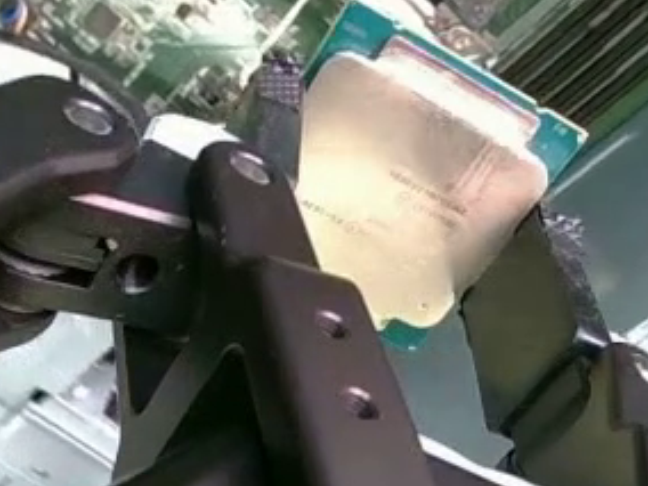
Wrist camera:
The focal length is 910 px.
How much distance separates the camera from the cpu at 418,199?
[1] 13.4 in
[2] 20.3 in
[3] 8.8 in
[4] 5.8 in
4
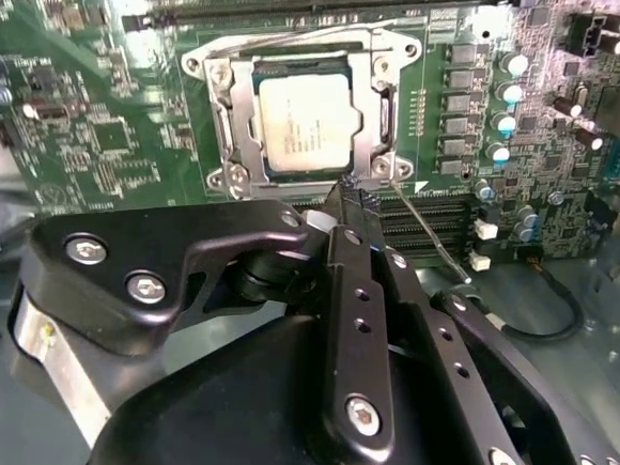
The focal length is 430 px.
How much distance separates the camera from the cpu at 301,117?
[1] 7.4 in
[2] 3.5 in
1
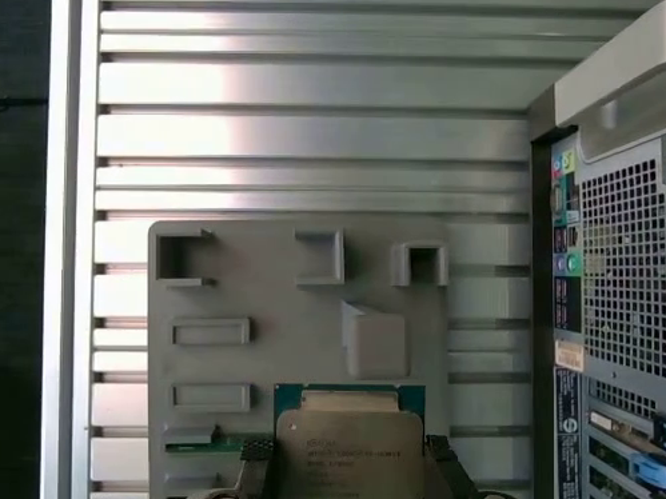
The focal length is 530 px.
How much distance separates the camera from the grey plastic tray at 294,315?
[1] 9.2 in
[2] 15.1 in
2
